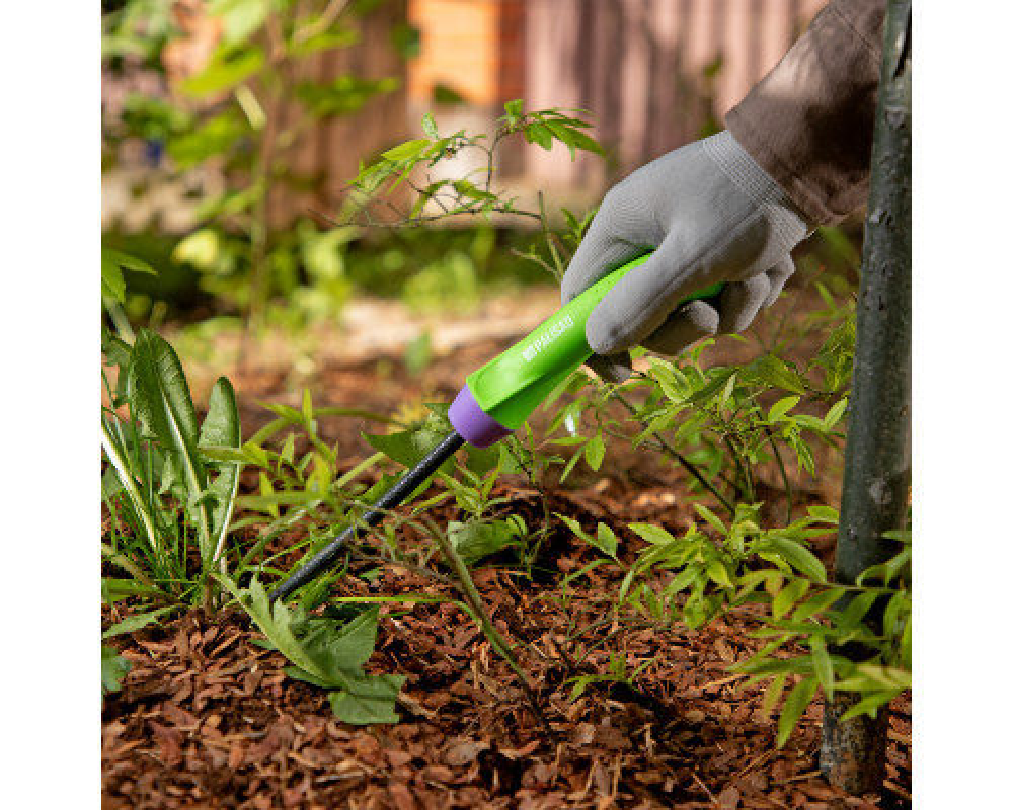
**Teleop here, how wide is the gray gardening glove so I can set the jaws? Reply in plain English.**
roughly 4.2 inches

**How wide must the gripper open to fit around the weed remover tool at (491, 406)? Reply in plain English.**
My estimate is 1.5 inches.

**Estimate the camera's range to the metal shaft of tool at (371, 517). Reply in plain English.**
About 35.9 inches.

